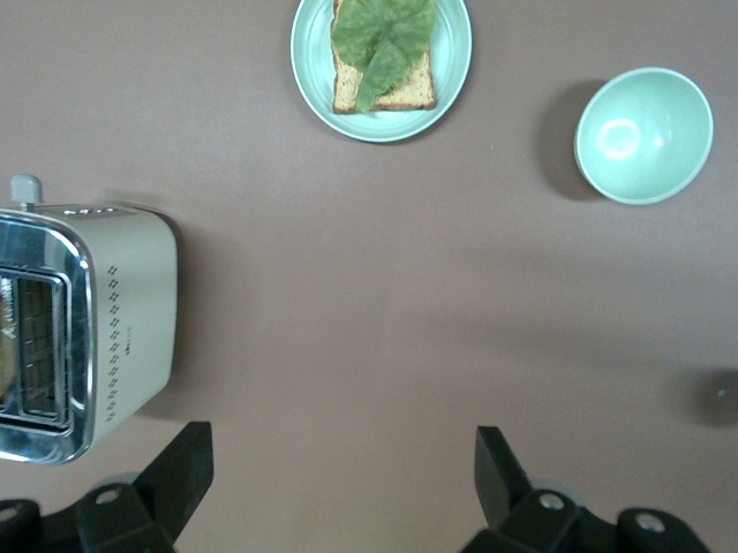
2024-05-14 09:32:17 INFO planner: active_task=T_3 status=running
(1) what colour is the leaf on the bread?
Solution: green
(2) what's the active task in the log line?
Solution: T_3
(3) What is the direct line distance between pixel (512, 354) and the pale green bowl at (642, 135), in mm?
Solution: The segment joining pixel (512, 354) and the pale green bowl at (642, 135) has a length of 295 mm.
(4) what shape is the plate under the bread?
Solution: round
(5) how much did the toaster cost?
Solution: can't tell from the photo
